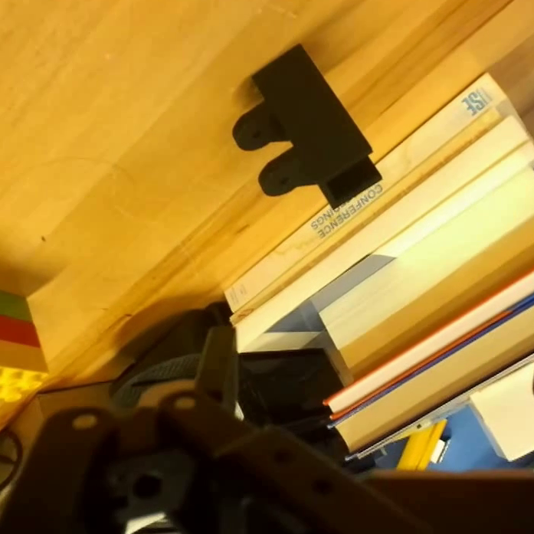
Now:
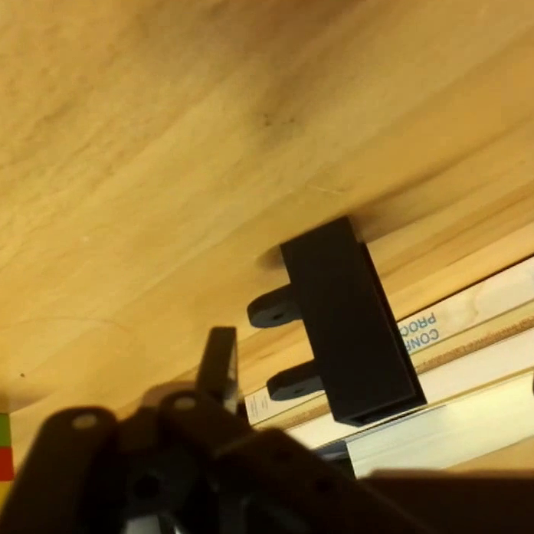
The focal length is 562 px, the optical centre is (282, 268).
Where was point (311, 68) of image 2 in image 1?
out of view
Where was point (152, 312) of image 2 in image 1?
[153, 156]
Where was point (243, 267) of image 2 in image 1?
[224, 100]
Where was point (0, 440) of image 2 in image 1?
[23, 316]
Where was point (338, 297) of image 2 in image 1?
[304, 100]
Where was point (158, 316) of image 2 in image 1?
[156, 162]
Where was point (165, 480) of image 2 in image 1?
on the gripper
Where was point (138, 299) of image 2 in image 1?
[142, 137]
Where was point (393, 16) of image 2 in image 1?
out of view
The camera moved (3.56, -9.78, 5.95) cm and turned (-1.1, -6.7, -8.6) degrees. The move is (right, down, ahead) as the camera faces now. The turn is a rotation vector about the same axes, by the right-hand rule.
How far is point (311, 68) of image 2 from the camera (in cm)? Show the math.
Match in image 1: out of view, so can't triangulate
Estimated depth ≈ 15.4 cm
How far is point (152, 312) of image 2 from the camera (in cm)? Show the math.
Match in image 1: (153, 156)
Lens distortion: small
With the camera's turn undone = (153, 156) rotated by (1.1, 6.7, 8.6) degrees = (239, 134)
Parallax in y = 134 − 312 = -178 px
Pixels from centre = 134 − 268 = -134 px
Depth = (focal length × move down − pixels from centre × move ahead) ÷ parallax = (562 × (-9.78) − (-134) × 5.95) ÷ (-178) = (-5496.36 − (-797.3)) ÷ (-178) = -4699.06 ÷ (-178) = 26.4 cm
